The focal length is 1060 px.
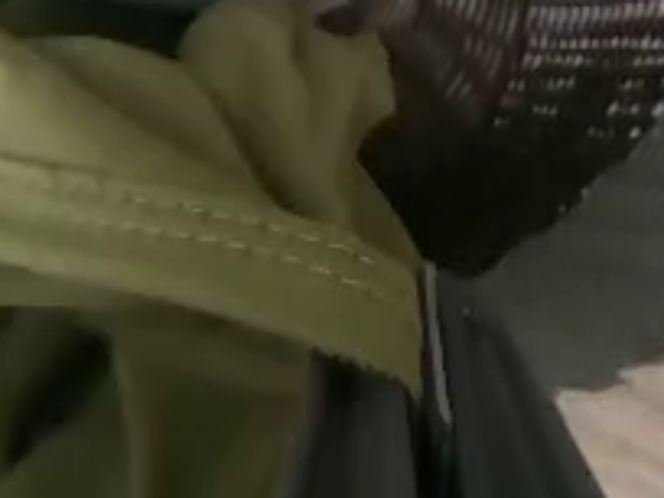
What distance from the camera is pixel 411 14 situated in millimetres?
668

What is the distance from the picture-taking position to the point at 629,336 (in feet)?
1.406

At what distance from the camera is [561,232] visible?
0.548m

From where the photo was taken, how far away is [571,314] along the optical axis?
467mm

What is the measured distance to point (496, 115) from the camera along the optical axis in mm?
661

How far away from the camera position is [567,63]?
2.123ft

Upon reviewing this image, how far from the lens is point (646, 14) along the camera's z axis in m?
0.621

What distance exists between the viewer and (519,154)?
2.081 ft
